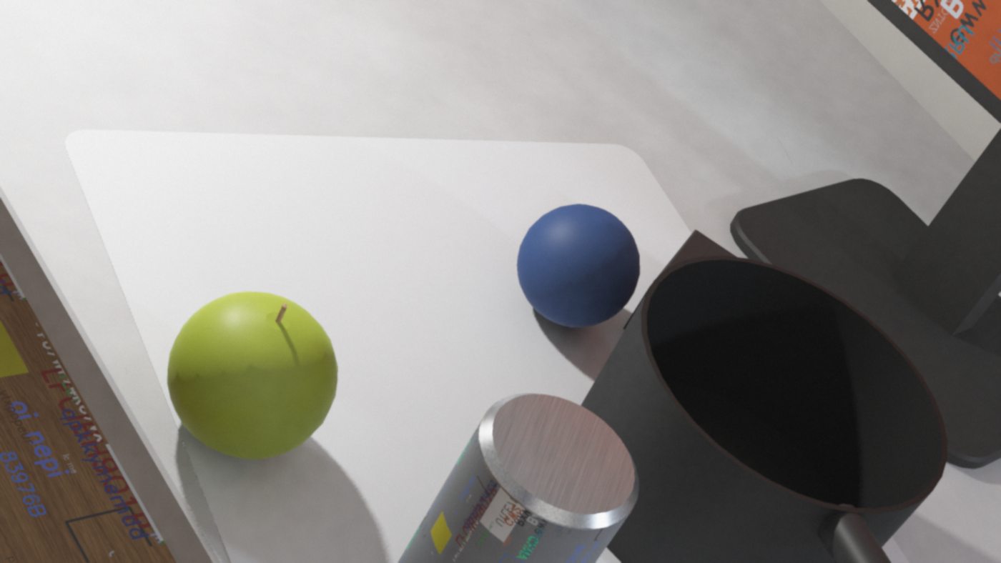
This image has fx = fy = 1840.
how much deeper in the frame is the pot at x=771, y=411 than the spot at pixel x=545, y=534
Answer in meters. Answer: about 0.265 m
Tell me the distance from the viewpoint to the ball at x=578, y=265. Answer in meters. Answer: about 0.971 m
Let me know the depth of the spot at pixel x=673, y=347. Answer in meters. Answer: about 0.994 m
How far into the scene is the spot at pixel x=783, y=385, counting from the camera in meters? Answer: about 1.007 m
